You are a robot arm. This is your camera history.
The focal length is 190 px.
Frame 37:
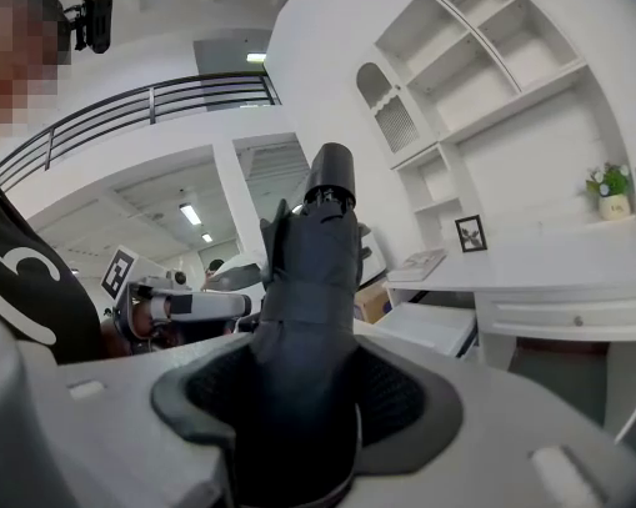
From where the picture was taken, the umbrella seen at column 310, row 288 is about 9.8 centimetres away.
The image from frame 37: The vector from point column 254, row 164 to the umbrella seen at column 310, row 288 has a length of 324.8 centimetres.
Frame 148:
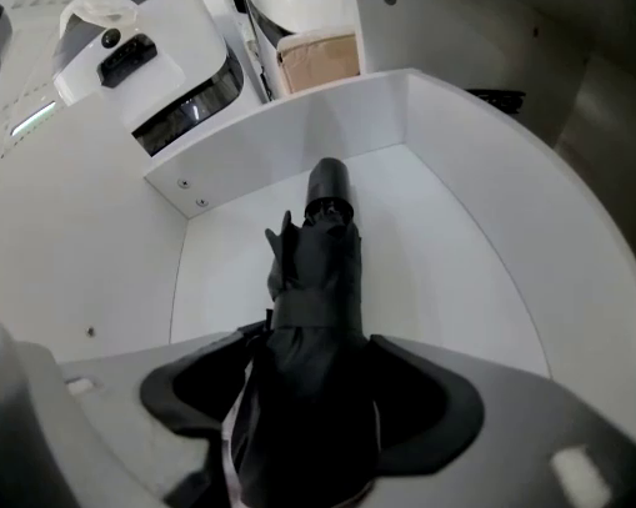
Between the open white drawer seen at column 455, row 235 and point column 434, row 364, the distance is 12.3 centimetres.
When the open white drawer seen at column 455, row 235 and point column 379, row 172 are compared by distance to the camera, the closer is the open white drawer seen at column 455, row 235.
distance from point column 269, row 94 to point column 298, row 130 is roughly 23.5 centimetres
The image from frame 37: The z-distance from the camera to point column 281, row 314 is 9.5 centimetres.
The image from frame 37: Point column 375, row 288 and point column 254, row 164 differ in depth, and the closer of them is point column 375, row 288.
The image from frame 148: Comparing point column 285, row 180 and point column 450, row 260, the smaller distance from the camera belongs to point column 450, row 260.
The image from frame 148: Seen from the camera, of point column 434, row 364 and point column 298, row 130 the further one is point column 298, row 130.
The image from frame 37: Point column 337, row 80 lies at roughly 130.6 centimetres from the camera.
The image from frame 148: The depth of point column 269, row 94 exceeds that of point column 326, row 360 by 20.6 centimetres.
